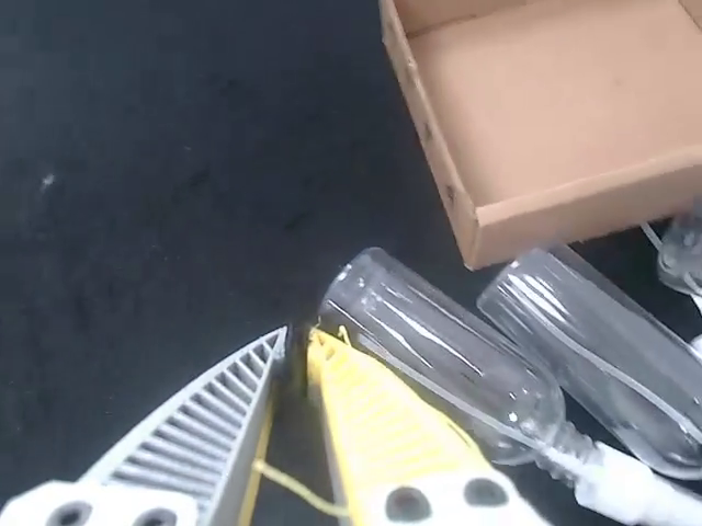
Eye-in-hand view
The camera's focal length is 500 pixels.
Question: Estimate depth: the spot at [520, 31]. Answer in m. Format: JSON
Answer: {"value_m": 0.280}

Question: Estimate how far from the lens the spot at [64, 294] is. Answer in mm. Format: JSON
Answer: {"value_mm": 279}

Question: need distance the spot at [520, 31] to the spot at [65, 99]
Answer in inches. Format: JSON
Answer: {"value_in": 11.6}

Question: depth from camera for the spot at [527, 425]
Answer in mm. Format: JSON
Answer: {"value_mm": 170}

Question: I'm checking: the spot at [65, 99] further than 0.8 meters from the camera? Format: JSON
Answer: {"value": false}

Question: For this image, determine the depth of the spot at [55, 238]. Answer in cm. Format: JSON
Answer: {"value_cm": 29.5}

